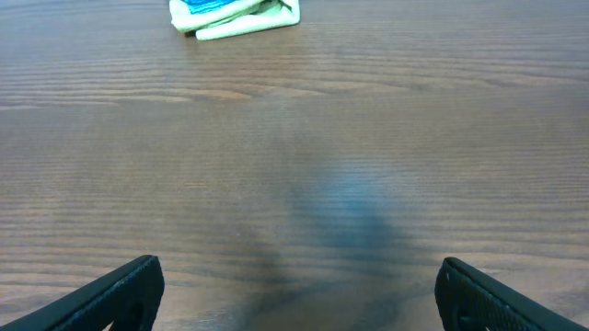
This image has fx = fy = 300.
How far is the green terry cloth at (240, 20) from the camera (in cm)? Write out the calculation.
Actual span ~ 15.1 cm
Endpoints: (172, 20), (299, 20)
Span in pixels = 299 - 172 = 127 px
Depth = focal length * actual span / span in pixels = 300 * 15.1 / 127 = 35.7 cm
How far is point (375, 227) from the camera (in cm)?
21.6
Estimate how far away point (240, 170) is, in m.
0.25
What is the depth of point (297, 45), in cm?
35.4
